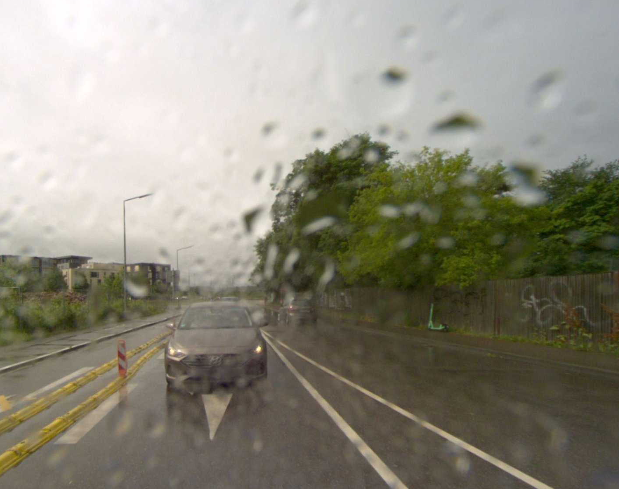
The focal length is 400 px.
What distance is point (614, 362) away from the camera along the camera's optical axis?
425 inches

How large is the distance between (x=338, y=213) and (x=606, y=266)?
43661mm

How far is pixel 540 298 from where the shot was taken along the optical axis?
13.9m

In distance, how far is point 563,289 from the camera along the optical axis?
1322 cm

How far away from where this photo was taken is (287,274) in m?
38.5

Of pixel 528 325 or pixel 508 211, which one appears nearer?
pixel 528 325

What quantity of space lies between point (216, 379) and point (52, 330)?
1351 cm

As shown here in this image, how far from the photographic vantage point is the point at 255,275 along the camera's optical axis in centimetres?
6988

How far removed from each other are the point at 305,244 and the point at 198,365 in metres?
21.9

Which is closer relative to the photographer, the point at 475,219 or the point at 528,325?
the point at 528,325

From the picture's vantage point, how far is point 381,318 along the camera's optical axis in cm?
2406

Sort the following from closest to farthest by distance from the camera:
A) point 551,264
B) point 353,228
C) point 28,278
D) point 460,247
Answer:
point 460,247
point 353,228
point 551,264
point 28,278

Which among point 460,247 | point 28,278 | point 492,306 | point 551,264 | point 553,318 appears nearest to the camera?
point 553,318

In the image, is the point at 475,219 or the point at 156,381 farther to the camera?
the point at 475,219

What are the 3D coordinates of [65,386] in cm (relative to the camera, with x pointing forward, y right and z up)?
(671, -473, -271)

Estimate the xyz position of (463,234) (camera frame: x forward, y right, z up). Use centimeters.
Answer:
(1822, 599, 30)

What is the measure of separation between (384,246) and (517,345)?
657 cm

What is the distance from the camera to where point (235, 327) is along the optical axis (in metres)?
8.01

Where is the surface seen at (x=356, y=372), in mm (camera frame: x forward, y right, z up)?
(8973, 982, -2841)

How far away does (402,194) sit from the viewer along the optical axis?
18.0 meters

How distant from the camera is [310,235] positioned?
98.5ft

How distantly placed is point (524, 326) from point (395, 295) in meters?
8.64

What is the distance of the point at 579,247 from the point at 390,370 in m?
57.4
